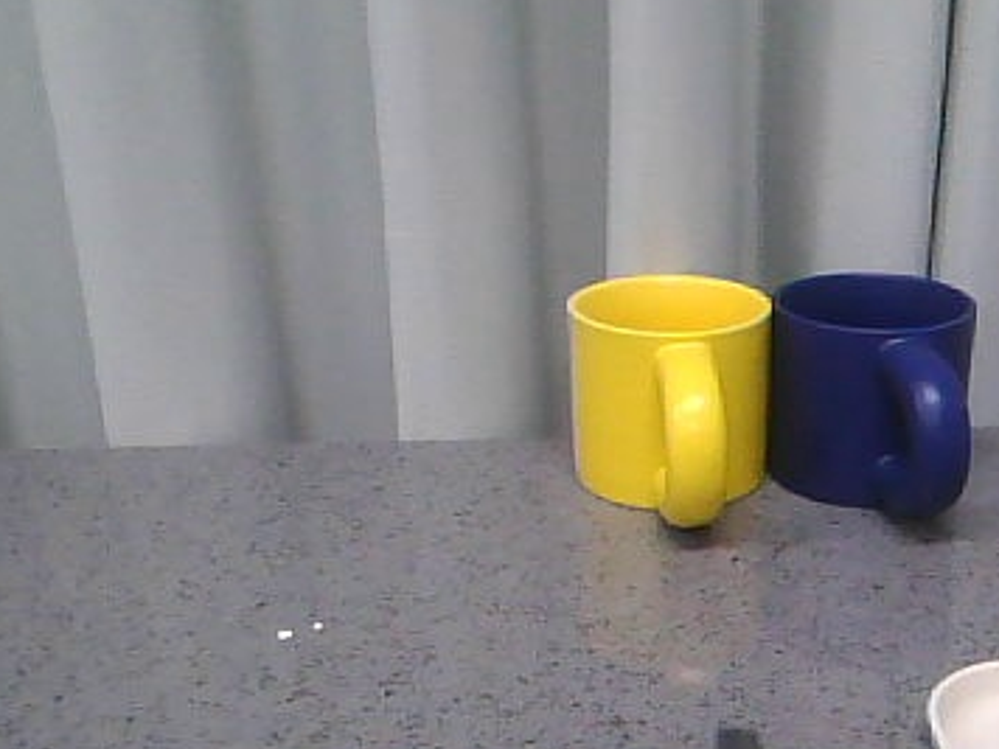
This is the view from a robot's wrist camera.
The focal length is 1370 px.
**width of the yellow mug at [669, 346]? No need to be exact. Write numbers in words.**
Eight centimetres.

